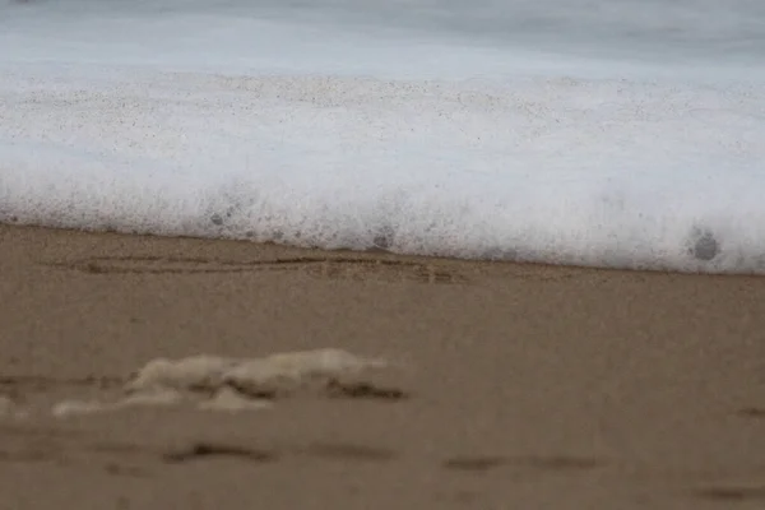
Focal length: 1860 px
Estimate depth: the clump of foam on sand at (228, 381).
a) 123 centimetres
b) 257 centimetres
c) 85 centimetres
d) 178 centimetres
d
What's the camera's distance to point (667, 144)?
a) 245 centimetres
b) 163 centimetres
a
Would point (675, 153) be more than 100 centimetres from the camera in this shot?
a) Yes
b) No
a
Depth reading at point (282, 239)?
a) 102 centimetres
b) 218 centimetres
b
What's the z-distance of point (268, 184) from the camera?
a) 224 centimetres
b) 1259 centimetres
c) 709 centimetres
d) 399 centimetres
a
